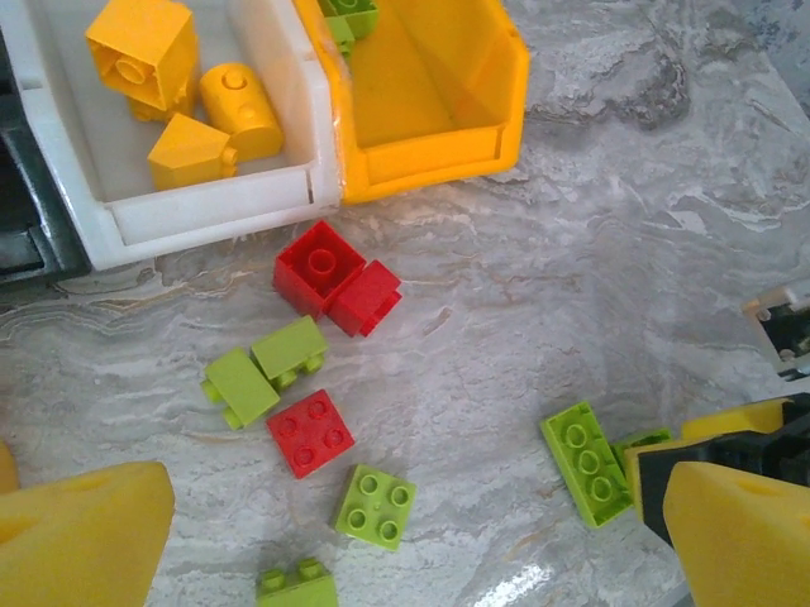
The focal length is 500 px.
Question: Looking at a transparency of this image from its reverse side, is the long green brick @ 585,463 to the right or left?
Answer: left

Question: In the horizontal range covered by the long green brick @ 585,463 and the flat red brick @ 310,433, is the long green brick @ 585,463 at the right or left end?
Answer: right

